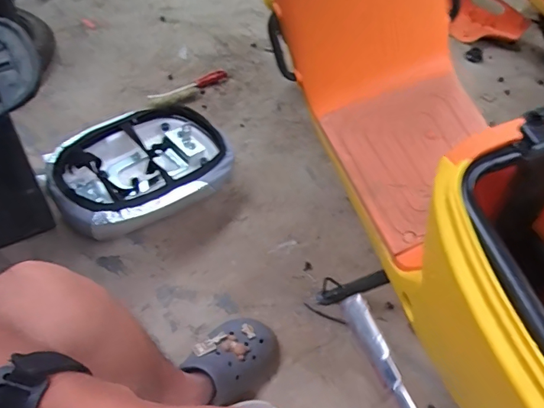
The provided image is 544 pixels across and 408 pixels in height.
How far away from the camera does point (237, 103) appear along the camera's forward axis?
3.744 ft

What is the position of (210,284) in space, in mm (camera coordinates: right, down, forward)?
(-115, 151, 848)

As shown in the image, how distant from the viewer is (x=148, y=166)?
891 millimetres

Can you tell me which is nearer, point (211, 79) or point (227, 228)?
point (227, 228)

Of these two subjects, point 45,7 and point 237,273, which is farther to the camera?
point 45,7

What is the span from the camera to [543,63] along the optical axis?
1.398 metres

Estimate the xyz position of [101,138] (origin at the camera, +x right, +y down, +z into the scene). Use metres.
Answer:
(-0.343, -0.131, 0.905)

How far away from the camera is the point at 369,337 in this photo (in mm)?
243

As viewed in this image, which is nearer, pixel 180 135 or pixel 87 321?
pixel 87 321

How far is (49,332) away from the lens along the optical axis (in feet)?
1.195

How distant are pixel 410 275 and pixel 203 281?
389 mm

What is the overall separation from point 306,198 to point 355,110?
25.4 cm

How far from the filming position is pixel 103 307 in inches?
16.69

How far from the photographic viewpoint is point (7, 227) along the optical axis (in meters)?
0.792

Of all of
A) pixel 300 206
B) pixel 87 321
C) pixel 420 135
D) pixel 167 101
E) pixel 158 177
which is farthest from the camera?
pixel 167 101

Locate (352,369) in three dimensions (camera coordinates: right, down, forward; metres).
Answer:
(0.141, 0.292, 0.795)

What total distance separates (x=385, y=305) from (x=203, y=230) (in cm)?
39.2

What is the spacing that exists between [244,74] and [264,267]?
0.573 m

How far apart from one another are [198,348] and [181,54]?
77.4cm

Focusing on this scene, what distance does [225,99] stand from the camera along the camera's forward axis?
3.717ft

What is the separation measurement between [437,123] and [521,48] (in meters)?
0.898

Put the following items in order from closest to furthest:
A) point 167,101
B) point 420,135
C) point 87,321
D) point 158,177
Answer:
point 87,321 → point 420,135 → point 158,177 → point 167,101

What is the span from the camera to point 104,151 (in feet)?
2.961
